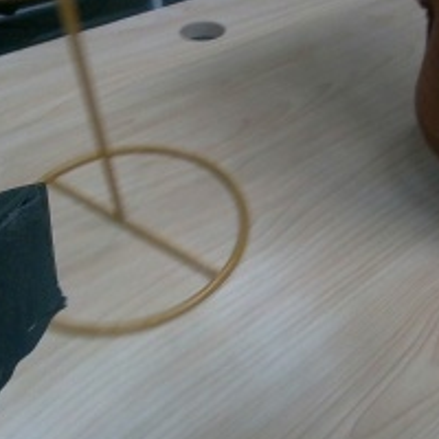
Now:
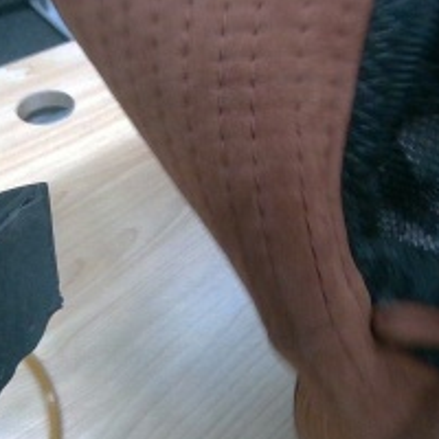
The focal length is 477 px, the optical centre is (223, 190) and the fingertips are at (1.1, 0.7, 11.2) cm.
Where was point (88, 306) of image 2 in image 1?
[256, 145]
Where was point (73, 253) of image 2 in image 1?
[239, 115]
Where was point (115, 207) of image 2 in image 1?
[272, 88]
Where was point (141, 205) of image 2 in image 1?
[294, 88]
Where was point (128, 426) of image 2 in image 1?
[300, 212]
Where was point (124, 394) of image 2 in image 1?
[295, 193]
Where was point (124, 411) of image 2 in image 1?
[297, 202]
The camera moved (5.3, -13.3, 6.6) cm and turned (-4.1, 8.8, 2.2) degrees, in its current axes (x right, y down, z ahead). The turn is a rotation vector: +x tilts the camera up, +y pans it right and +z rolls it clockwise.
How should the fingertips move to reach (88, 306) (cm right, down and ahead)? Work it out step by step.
Same point in image 1: (256, 145)
Lens distortion: small
Corrected for the turn = (256, 145) rotated by (4.1, -8.8, -2.2) degrees = (180, 110)
Shift in y = 110 - 306 = -196 px
Pixels from centre = 110 - 190 = -80 px
Depth = (focal length * move down - pixels from centre * move ahead) / shift = (477 * (-13.3) - (-80) * 6.6) / (-196) = (-6344.1 - (-528)) / (-196) = -5816.1 / (-196) = 29.7 cm
Right of the camera = (x - centre x) * depth / focal length = (88 - 223) * 29.7 / 477 = -8.4 cm
Down from the camera = (y - centre y) * depth / focal length = (306 - 190) * 29.7 / 477 = 7.2 cm
From the fingertips = (right, down, depth) - fingertips = (-8.4, 7.2, 29.7) - (1.1, 0.7, 11.2) = (-9.5, 6.5, 18.5) cm
Would closing now pinch that exact spot? no
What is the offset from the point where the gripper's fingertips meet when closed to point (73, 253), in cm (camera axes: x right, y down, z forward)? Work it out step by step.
Same point in image 1: (239, 115)
Lens distortion: small
Corrected for the turn = (239, 115) rotated by (4.1, -8.8, -2.2) degrees = (162, 80)
Shift in y = 80 - 253 = -173 px
Pixels from centre = 80 - 190 = -110 px
Depth = (focal length * move down - pixels from centre * move ahead) / shift = (477 * (-13.3) - (-110) * 6.6) / (-173) = (-6344.1 - (-726)) / (-173) = -5618.1 / (-173) = 32.5 cm
Right of the camera = (x - centre x) * depth / focal length = (73 - 223) * 32.5 / 477 = -10.2 cm
Down from the camera = (y - centre y) * depth / focal length = (253 - 190) * 32.5 / 477 = 4.3 cm
From the fingertips = (right, down, depth) - fingertips = (-10.2, 4.3, 32.5) - (1.1, 0.7, 11.2) = (-11.3, 3.6, 21.3) cm
Would closing now pinch that exact spot? no
